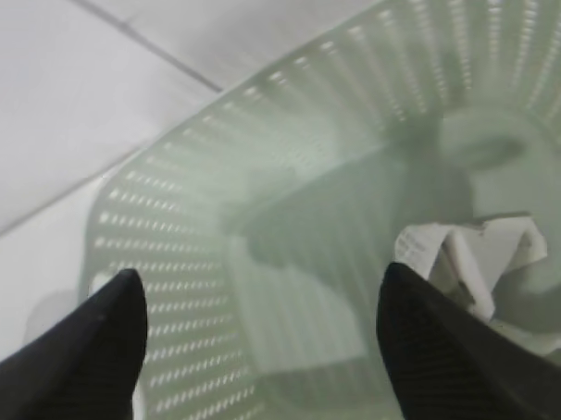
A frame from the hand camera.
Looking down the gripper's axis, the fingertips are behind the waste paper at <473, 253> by 5.3 cm.
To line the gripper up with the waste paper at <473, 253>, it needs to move 8.3 cm right.
